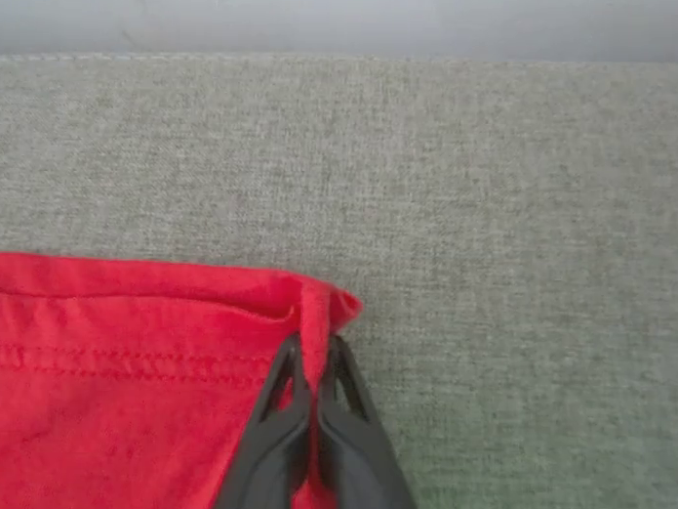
Q: I'm checking: pixel (617, 441) further than 5.9 in from the camera?
A: no
Q: i need the depth for pixel (422, 121)
(in inches) Number only.
A: 6.6
Q: What's the distance to pixel (165, 21) from the camera position (inches)? Number only.
A: 9.6
Q: Is pixel (246, 0) at a shallower depth than pixel (133, 440)?
A: no
Q: how far pixel (133, 440) from pixel (378, 364)
(in inches) Number only.
A: 2.6
Q: In terms of distance to the camera, which is greater: pixel (378, 364) or pixel (498, 124)?
A: pixel (498, 124)
Q: Judging from the image, how far is pixel (165, 21) from pixel (422, 121) (inches)? Number only.
A: 6.2
Q: What's the length of the vector from pixel (617, 441) to pixel (498, 124) (inches)? Number only.
A: 4.0
